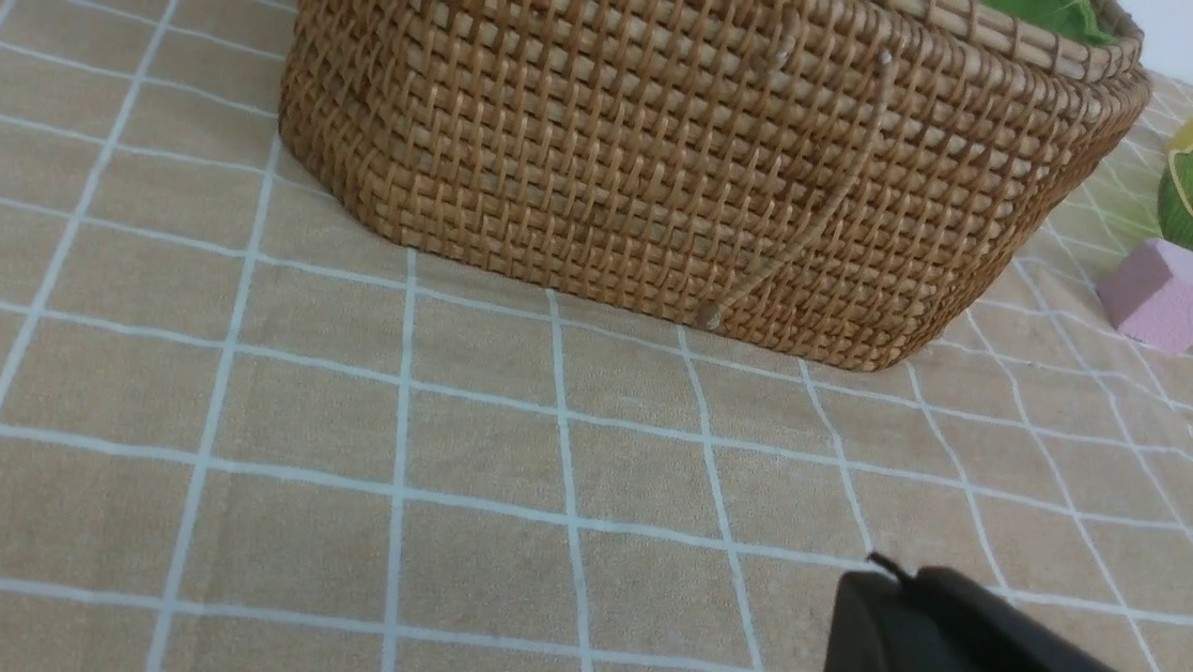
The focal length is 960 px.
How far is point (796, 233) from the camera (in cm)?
29.1
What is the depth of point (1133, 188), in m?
0.613
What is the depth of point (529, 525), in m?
0.259
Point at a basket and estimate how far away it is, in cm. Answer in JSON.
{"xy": [688, 182], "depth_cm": 28.4}
